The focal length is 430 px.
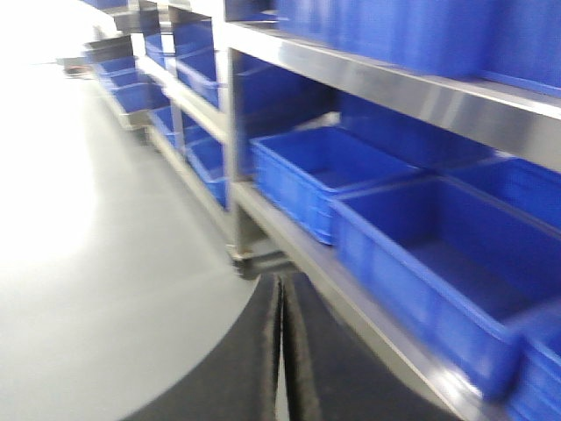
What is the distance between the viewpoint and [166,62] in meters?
2.029

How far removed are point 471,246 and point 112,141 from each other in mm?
2450

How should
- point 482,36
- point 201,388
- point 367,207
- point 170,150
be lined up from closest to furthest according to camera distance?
point 201,388 < point 482,36 < point 367,207 < point 170,150

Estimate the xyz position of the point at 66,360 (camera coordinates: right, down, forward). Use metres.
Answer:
(-0.619, 0.481, 1.271)

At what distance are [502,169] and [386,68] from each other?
0.622 meters

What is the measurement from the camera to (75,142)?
2873mm

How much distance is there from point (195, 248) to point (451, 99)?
1365 millimetres

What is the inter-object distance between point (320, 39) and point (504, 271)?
0.695 m

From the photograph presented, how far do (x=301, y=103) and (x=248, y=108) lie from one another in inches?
9.88

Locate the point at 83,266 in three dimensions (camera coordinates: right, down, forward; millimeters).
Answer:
(-752, 271, 1678)

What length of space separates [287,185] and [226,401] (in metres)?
1.204

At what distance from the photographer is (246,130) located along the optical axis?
1.431m

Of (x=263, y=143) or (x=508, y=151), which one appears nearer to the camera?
(x=508, y=151)

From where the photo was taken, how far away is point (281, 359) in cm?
10.7

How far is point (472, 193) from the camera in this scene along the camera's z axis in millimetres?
1050

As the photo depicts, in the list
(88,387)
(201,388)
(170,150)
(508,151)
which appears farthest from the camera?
(170,150)

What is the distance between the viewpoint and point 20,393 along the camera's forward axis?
117.2 centimetres

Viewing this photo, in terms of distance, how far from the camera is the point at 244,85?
1.364 m

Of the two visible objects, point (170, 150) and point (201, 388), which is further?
point (170, 150)

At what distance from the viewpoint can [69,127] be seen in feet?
10.298

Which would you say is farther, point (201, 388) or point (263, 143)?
point (263, 143)

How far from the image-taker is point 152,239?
1.841m

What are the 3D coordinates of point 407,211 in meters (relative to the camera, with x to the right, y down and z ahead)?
(0.333, 0.042, 1.129)
